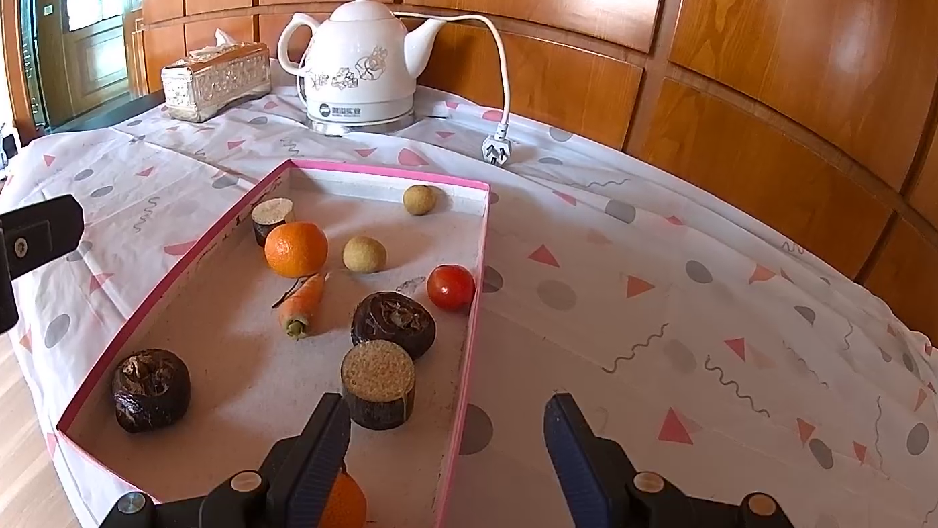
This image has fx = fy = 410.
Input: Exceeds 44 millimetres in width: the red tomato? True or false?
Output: False
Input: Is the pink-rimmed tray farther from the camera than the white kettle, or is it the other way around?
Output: The white kettle
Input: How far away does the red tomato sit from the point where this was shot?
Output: 245 millimetres
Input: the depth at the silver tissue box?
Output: 514 millimetres
